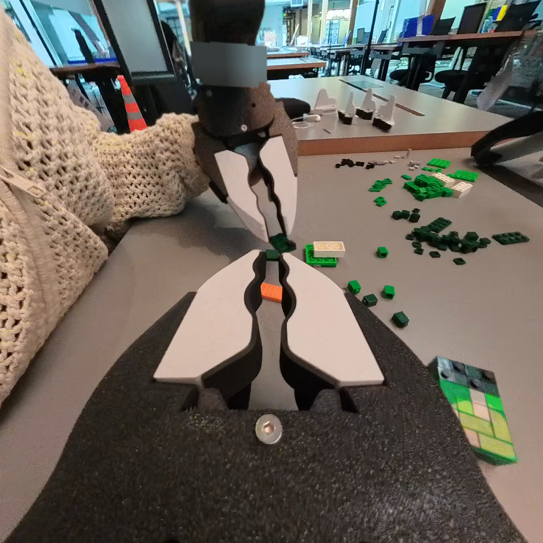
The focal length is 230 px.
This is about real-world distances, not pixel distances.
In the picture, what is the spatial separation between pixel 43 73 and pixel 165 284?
0.205m

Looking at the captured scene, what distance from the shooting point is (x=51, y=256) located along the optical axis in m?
0.172

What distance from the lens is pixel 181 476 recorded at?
0.043 metres

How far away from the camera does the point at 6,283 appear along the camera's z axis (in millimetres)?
140

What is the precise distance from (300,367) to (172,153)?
30.7cm

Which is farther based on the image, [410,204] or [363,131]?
[363,131]

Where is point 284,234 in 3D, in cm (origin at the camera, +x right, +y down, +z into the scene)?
(1.3, -3.6, 22.3)

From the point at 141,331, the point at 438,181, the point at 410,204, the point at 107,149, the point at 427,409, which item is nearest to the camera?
the point at 427,409

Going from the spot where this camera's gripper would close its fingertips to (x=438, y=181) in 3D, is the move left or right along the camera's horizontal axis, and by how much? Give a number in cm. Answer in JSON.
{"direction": "right", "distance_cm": 26.0}

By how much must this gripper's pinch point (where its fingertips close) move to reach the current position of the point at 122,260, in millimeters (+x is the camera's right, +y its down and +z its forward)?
(-175, -3, 123)

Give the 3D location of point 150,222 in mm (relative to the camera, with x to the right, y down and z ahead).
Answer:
(-176, -71, 331)

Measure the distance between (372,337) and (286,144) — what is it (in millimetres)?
200

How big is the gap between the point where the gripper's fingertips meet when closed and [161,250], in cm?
19.3

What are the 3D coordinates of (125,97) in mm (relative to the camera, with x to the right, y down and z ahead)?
(-1177, -1396, 1833)

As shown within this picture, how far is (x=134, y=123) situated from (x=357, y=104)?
6.769 ft

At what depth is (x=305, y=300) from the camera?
0.090 m

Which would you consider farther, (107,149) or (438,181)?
(438,181)

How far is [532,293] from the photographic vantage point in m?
0.210

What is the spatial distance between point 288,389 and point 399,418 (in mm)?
117

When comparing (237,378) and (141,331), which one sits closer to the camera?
(237,378)

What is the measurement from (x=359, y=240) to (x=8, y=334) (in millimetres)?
310

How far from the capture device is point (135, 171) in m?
0.300

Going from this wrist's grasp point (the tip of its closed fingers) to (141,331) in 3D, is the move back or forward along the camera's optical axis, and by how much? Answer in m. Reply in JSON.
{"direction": "forward", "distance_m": 0.055}

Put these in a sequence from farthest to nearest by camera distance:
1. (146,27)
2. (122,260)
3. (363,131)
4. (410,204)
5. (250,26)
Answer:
1. (146,27)
2. (363,131)
3. (410,204)
4. (122,260)
5. (250,26)

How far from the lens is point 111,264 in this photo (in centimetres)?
26.6

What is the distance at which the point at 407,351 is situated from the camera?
0.071 metres

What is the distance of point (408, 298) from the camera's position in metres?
0.213
